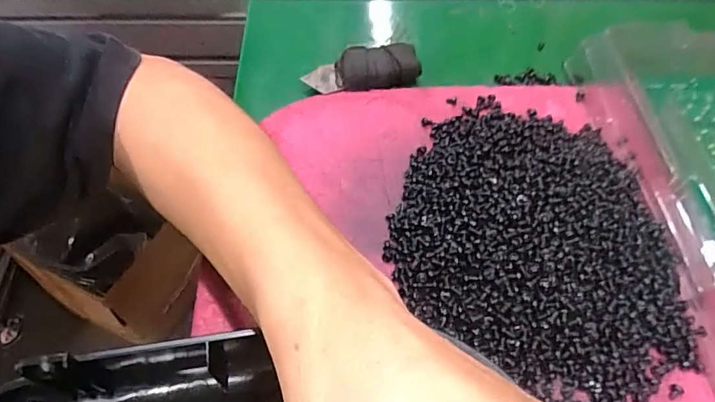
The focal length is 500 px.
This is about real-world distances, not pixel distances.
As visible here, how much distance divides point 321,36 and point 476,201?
199 millimetres

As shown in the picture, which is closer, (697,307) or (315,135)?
(697,307)

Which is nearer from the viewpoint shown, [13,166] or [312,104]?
[13,166]

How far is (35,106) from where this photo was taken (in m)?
0.23

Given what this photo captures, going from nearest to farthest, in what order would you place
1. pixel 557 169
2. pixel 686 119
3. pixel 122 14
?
1. pixel 557 169
2. pixel 686 119
3. pixel 122 14

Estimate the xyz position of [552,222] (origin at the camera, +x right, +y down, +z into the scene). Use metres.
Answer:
(0.088, 0.010, 0.231)

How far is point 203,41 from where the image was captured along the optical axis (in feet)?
1.34

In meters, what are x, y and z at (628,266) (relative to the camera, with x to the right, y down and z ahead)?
(0.122, 0.029, 0.231)

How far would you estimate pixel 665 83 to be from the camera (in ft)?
0.98

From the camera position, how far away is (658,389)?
0.718 feet

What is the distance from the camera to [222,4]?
14.80 inches

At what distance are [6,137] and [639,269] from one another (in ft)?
0.97

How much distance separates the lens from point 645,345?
22.5 cm

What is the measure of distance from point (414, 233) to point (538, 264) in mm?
57

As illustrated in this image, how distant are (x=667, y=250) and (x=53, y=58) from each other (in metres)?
0.31

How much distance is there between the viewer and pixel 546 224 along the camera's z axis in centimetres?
23.1

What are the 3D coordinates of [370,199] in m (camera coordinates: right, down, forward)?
(0.007, -0.001, 0.266)

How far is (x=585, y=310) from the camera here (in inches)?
8.70

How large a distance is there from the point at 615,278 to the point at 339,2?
256 millimetres

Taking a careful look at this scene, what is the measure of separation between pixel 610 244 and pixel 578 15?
0.17 metres

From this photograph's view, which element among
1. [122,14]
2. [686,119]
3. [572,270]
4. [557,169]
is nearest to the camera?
[572,270]

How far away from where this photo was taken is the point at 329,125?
293mm

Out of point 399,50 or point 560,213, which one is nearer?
point 560,213
